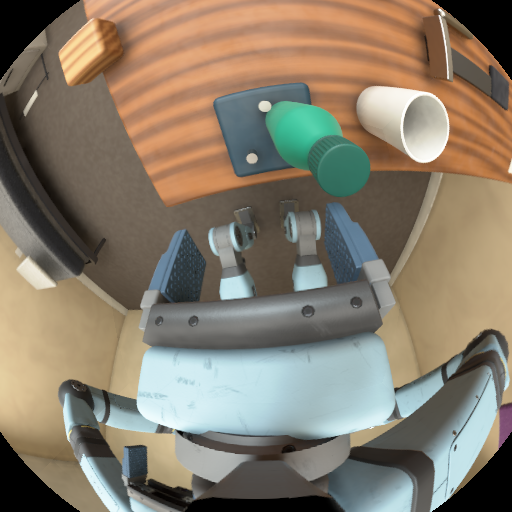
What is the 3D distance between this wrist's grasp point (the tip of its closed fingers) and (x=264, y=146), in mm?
190

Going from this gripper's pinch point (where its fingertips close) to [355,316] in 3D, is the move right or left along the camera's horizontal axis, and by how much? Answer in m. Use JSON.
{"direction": "right", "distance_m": 0.032}

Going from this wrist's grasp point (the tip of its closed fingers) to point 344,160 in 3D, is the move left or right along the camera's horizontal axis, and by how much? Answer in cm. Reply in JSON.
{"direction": "right", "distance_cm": 4.2}

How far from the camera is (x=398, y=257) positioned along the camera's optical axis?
65.11 inches

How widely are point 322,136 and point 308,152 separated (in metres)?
0.014

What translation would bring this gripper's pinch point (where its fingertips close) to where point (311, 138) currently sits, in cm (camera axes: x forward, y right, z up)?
(-3.2, 3.3, 6.0)

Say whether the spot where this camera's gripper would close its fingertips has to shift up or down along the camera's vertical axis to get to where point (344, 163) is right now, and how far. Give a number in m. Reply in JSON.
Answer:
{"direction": "up", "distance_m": 0.032}

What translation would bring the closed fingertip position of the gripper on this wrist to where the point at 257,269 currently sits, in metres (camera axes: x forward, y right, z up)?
(1.607, 0.012, -0.140)

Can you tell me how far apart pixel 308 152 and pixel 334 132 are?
0.026 metres

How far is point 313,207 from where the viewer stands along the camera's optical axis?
1.226 meters

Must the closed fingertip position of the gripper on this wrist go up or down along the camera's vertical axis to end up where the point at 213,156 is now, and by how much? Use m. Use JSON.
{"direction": "up", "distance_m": 0.151}

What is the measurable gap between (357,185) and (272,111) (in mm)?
153

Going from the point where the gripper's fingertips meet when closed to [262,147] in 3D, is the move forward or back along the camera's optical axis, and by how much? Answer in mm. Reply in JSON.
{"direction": "forward", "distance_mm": 118}

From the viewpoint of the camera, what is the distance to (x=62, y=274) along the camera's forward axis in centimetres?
102.8

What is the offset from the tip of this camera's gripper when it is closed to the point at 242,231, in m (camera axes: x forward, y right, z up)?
(0.749, -0.066, 0.102)

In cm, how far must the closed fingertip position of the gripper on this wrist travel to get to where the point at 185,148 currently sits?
24.1

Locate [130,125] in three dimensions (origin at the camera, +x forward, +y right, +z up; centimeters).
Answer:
(21.1, -21.2, 22.0)

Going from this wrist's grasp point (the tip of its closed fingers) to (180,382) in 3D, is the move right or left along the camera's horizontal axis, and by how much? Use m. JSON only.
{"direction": "left", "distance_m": 0.028}

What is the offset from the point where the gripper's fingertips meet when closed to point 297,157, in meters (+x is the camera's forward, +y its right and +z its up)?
(-0.012, 0.028, 0.056)

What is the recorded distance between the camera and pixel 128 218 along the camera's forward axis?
1233mm
